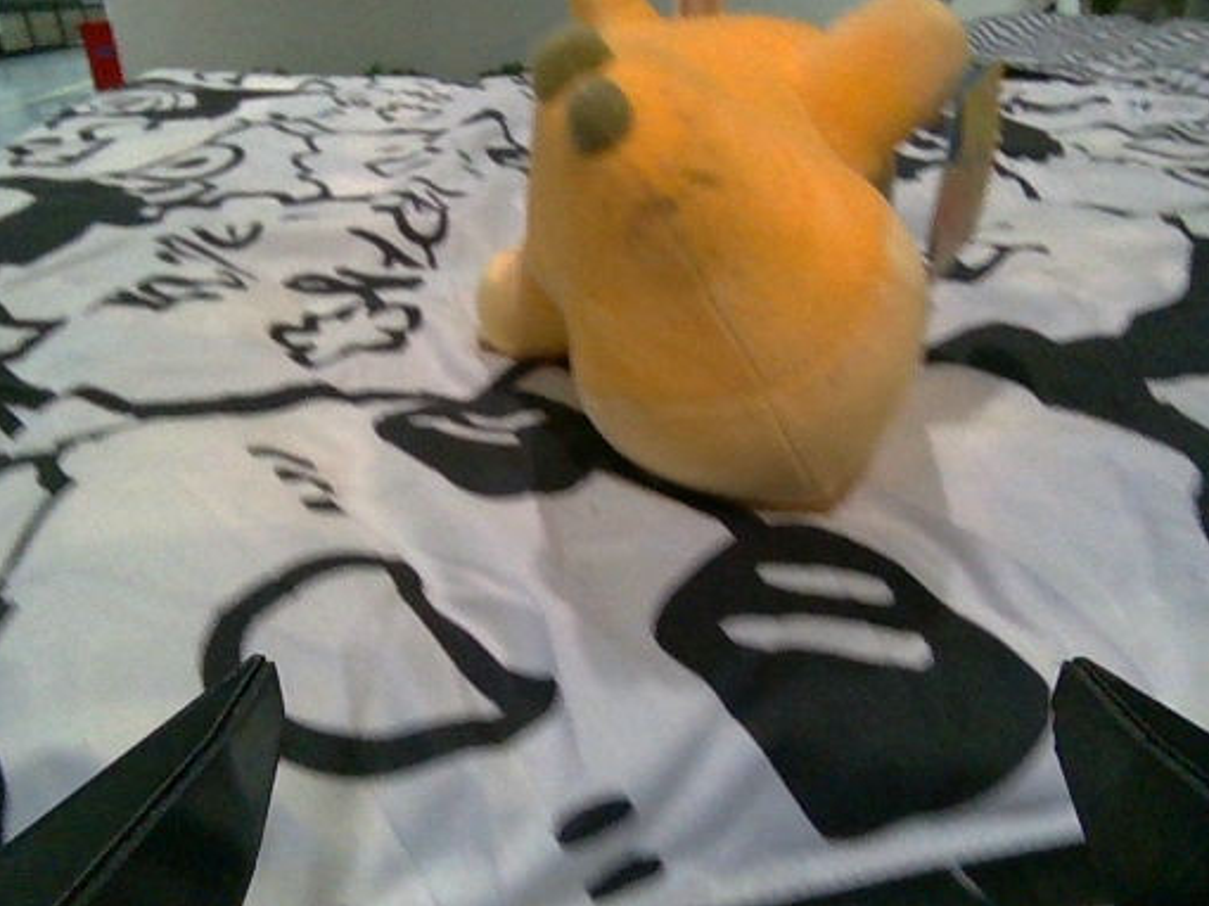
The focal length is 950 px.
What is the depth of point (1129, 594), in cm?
22.4
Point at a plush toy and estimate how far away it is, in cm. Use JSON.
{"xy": [721, 271], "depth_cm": 22.0}
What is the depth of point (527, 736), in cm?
19.8
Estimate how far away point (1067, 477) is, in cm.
26.3
